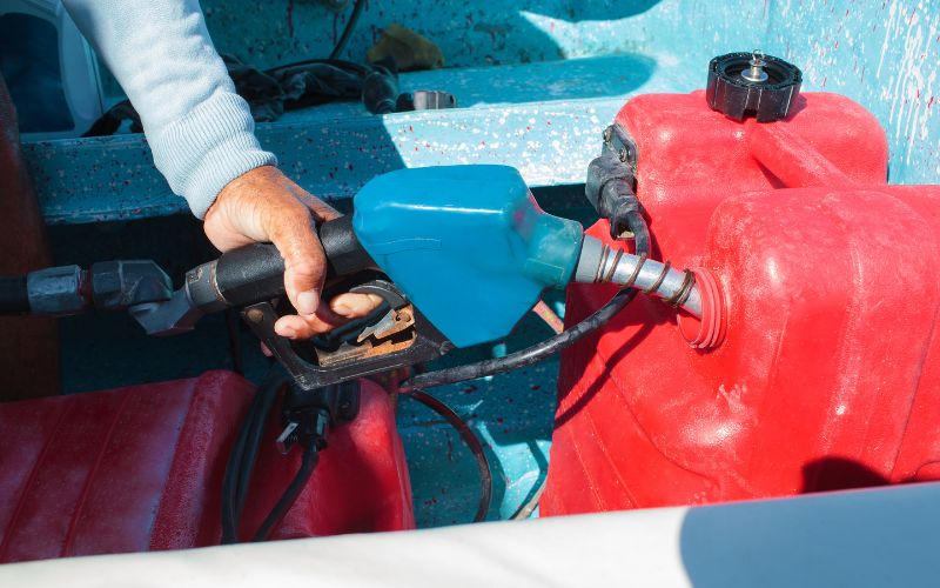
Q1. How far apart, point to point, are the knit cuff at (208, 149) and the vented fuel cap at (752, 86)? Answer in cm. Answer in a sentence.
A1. The actual distance between the knit cuff at (208, 149) and the vented fuel cap at (752, 86) is close to 39.4 centimetres.

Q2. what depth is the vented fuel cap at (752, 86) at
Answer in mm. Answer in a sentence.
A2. The vented fuel cap at (752, 86) lies at roughly 746 millimetres from the camera.

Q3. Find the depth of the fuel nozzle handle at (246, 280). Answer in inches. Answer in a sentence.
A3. From where the picture was taken, the fuel nozzle handle at (246, 280) is about 26.7 inches away.

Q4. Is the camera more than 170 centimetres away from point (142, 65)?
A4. No.

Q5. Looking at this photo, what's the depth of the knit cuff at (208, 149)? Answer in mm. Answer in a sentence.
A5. The camera is separated from the knit cuff at (208, 149) by 752 millimetres.

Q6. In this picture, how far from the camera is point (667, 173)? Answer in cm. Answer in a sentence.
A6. In this image, the depth of point (667, 173) is roughly 76.0 centimetres.

